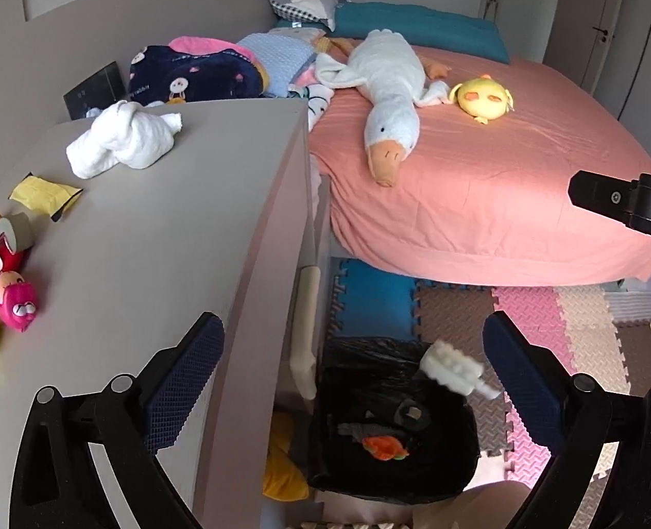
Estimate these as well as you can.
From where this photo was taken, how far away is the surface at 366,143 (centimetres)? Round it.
approximately 71 centimetres
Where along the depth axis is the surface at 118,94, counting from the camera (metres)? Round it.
approximately 0.52 metres
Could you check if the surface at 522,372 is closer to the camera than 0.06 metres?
nope
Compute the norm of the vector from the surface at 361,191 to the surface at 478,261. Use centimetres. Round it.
approximately 45 centimetres
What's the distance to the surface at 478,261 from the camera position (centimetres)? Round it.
approximately 91 centimetres
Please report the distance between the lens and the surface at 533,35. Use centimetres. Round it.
approximately 258 centimetres
